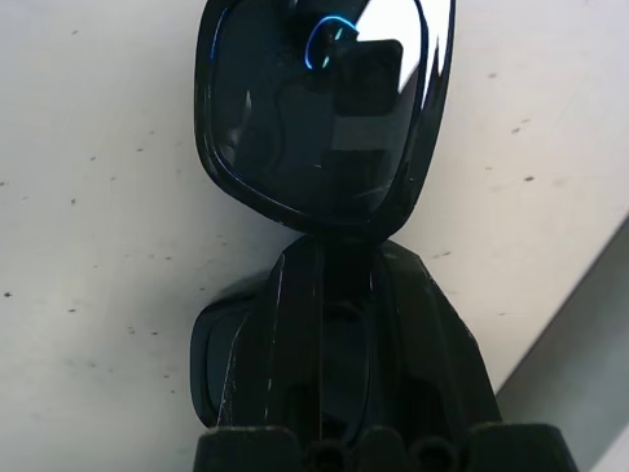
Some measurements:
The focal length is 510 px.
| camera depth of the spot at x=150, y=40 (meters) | 0.111 |
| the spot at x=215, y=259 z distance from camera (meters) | 0.134 |
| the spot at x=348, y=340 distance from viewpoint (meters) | 0.128 |
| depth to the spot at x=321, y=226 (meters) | 0.117 |
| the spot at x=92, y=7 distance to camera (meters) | 0.106 |
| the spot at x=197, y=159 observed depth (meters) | 0.123 |
